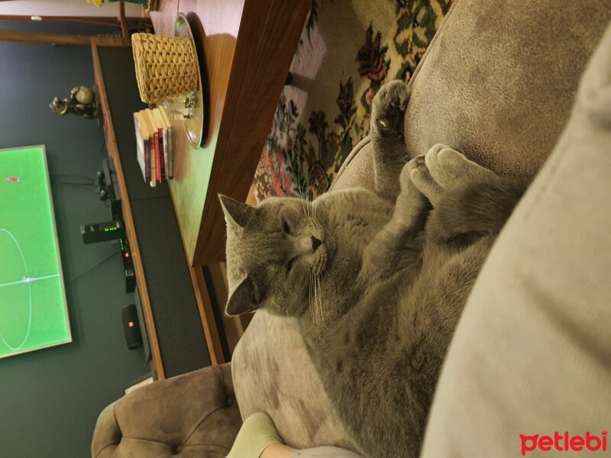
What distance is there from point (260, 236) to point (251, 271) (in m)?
0.09

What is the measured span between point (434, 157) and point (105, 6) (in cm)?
341

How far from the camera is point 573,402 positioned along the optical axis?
0.88 feet

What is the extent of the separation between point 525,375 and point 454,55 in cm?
55

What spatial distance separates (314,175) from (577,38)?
1387mm

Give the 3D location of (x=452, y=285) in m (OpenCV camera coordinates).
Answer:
(0.23, 0.09, 0.62)

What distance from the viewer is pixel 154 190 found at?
8.54 ft

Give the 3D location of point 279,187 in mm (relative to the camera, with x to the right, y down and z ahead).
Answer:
(-140, -228, 2180)

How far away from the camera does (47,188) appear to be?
303 centimetres

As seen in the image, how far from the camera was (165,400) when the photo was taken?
1.60 m

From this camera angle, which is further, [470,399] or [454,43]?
[454,43]

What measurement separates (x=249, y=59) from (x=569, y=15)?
0.89 m

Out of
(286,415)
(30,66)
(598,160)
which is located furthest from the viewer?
(30,66)

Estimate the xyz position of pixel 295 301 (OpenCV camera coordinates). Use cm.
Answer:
(-2, 17, 95)

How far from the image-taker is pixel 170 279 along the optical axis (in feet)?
7.75

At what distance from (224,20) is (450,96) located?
85 centimetres

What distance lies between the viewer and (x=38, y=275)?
108 inches

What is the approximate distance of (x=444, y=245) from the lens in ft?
2.20

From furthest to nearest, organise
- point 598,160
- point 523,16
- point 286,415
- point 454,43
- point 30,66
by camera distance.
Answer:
point 30,66 → point 286,415 → point 454,43 → point 523,16 → point 598,160

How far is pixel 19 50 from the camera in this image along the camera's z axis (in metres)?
3.28

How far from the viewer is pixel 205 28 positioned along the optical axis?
139 centimetres

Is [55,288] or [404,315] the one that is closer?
[404,315]
